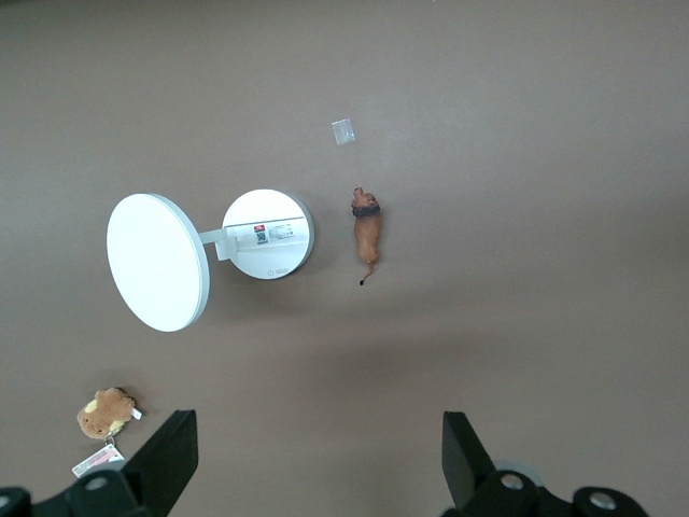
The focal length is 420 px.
**Relative to the camera, is the point at (x=199, y=312) farther off than the point at (x=564, y=318)?**
no

**Please tell me the depth of the point at (x=388, y=350) as seen from the camera. Report lengths in centimeters.**
58

**quick q: the point at (x=669, y=434) under 130 cm from the cam?**
yes

